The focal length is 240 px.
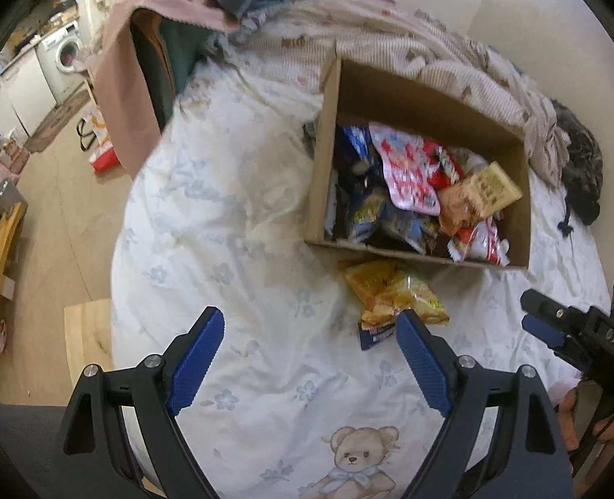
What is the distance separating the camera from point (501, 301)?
0.276 metres

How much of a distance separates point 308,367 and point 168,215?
0.232m

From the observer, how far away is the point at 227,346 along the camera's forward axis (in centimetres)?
21.1

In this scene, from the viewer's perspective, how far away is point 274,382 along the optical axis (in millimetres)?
203

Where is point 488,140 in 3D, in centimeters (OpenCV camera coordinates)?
(26.0, -15.5, 25.2)

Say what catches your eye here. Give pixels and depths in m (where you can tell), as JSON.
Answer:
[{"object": "brown cardboard box", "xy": [319, 177]}, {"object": "striped beige blanket", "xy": [426, 50], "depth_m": 0.395}, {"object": "white flowered bed sheet", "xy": [236, 228], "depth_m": 0.264}, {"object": "small dark blue packet", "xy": [373, 336], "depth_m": 0.234}, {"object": "yellow snack bag", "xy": [391, 294], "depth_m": 0.213}, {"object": "washing machine", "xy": [65, 54]}]

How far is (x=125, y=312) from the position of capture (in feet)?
0.666

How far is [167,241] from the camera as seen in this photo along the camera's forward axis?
0.246m

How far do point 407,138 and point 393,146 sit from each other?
1.50 inches

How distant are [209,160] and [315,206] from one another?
0.613ft

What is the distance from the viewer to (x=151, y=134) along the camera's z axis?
0.431 m

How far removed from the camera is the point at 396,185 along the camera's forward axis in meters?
0.200

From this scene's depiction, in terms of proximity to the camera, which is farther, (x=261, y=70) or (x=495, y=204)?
(x=261, y=70)

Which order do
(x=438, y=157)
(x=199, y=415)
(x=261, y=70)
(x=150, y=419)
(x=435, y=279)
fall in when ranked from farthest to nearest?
(x=261, y=70) → (x=435, y=279) → (x=438, y=157) → (x=199, y=415) → (x=150, y=419)

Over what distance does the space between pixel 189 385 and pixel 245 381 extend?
153mm

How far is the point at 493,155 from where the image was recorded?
11.01 inches

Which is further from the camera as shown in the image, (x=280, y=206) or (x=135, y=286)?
(x=280, y=206)

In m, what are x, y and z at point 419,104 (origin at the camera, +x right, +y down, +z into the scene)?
(0.133, -0.171, 0.230)
